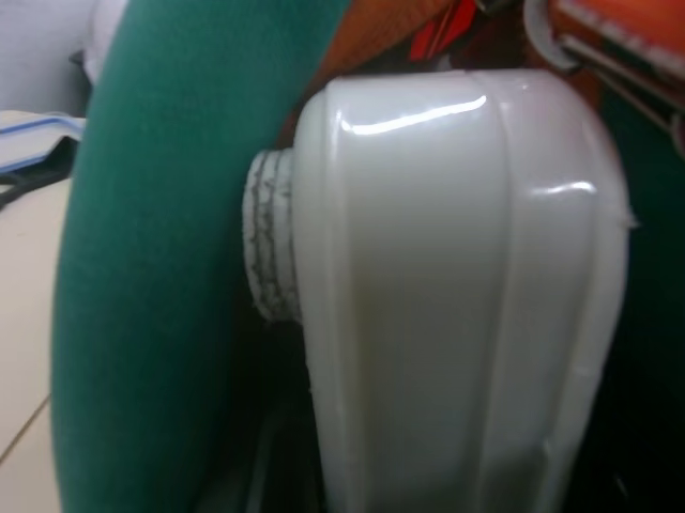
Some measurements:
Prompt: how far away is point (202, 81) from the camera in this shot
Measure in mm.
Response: 57 mm

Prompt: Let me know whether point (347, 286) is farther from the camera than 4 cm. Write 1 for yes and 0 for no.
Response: 1

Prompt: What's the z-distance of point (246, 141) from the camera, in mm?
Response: 60 mm

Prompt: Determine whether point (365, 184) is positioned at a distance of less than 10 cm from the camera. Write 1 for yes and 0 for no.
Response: 1

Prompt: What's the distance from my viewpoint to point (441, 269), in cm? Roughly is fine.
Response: 6 cm

